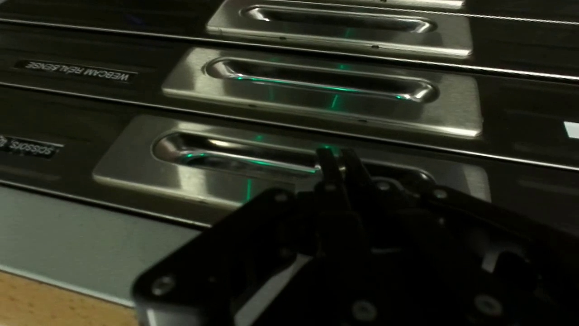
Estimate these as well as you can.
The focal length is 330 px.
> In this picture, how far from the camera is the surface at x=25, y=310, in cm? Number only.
14.2
